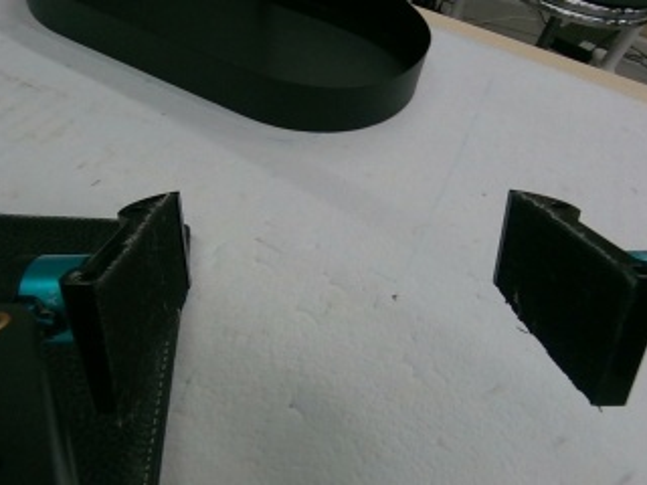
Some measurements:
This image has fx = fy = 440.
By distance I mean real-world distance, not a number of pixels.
> what is distance between point (318, 433) and point (538, 294)
8.9 cm
> Which is further off, point (494, 324) or point (142, 211)?
point (494, 324)
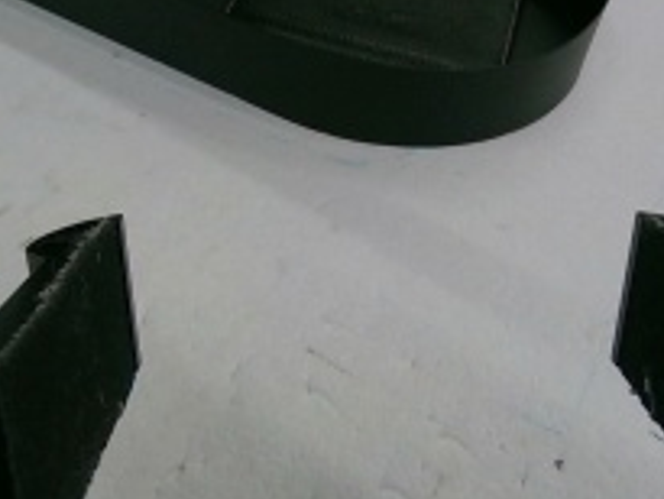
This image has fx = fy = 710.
> what is distance between point (633, 46) and point (555, 403)
17.1 cm
> Which is further off, point (319, 380) or point (8, 452)?
point (319, 380)
